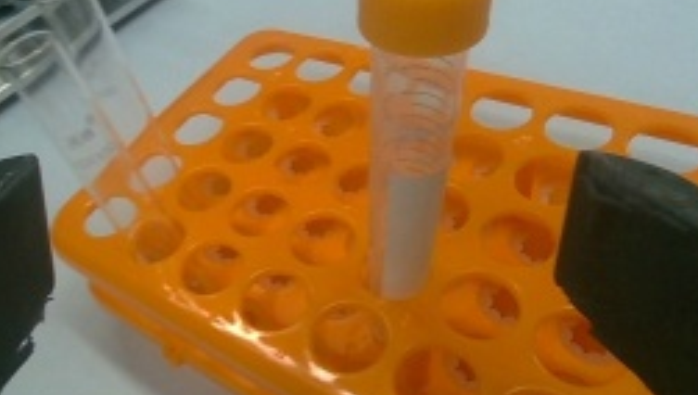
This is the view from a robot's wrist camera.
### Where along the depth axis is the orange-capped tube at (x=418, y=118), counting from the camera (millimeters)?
Around 110 mm.

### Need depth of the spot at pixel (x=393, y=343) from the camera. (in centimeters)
14.4 cm or so.

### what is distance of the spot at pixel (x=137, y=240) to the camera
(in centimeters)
The camera is 17.6 cm from the spot at pixel (x=137, y=240).

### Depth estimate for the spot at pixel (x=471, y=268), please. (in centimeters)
Around 15.6 cm.

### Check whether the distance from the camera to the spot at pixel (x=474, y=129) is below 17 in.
Yes

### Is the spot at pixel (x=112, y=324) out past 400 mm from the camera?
No

